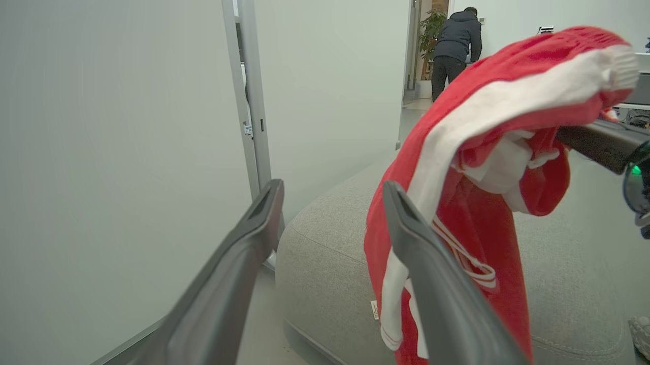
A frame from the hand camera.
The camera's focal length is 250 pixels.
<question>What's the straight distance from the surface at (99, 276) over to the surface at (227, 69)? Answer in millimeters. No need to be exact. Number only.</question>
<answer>553</answer>
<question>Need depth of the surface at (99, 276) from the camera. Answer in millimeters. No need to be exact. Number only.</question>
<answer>518</answer>
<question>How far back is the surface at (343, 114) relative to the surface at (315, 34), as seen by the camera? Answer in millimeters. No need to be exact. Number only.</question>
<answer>224</answer>
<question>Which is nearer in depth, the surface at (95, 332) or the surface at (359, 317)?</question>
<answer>surface at (359, 317)</answer>
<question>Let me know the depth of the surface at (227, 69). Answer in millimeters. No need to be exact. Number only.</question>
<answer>606</answer>
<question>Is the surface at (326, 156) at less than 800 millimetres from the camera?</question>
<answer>no</answer>
